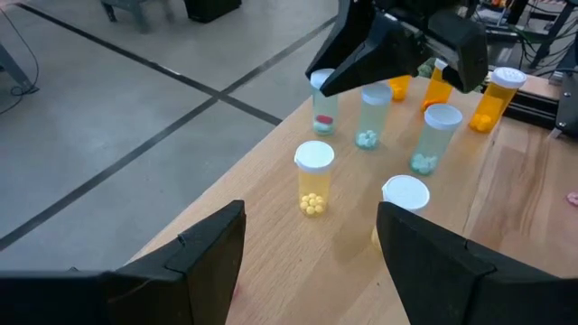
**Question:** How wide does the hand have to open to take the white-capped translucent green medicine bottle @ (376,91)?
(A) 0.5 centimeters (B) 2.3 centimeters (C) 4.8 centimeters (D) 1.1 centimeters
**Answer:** B

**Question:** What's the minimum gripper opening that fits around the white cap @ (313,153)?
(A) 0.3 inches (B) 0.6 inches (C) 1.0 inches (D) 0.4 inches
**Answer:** C

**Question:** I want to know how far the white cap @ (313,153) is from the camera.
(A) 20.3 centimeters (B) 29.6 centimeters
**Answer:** A

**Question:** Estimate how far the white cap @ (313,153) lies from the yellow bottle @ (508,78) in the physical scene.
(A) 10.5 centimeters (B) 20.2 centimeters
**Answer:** B

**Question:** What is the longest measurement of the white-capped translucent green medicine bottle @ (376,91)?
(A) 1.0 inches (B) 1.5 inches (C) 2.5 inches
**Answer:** C

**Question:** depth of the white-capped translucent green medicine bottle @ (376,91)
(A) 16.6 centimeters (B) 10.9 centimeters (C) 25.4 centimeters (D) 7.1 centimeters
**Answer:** C

